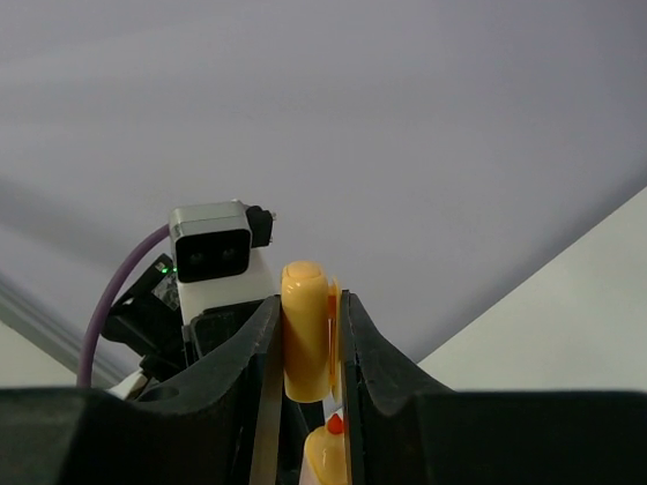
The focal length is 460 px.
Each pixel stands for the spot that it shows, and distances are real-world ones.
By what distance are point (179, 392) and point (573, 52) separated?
63.8 cm

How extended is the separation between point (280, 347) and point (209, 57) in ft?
1.796

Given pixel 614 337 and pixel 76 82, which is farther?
pixel 76 82

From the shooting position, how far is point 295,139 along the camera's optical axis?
1.999 ft

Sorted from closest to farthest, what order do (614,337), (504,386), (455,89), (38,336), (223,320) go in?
1. (223,320)
2. (614,337)
3. (504,386)
4. (455,89)
5. (38,336)

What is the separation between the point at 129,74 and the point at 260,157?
0.627ft

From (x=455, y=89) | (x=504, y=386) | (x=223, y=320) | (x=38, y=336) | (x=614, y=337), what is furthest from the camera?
(x=38, y=336)

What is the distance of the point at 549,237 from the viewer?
2.105 ft

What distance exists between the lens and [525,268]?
0.661 metres

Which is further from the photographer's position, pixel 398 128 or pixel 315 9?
pixel 398 128

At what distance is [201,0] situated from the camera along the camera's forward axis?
21.39 inches

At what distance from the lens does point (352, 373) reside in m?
0.086

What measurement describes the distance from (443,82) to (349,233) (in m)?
0.236

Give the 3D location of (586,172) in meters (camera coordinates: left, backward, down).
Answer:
(-0.354, -0.606, -0.094)

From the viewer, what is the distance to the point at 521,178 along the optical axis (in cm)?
61.4

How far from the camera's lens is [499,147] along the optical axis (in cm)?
60.0

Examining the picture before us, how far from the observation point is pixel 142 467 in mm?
31

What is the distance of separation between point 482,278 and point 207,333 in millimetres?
521

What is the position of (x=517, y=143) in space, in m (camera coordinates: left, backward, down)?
(-0.256, -0.597, -0.130)

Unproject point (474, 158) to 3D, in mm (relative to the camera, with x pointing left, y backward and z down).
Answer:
(-202, -608, -112)

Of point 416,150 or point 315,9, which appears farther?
point 416,150

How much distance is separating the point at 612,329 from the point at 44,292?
77.1cm

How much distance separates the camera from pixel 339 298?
0.134m
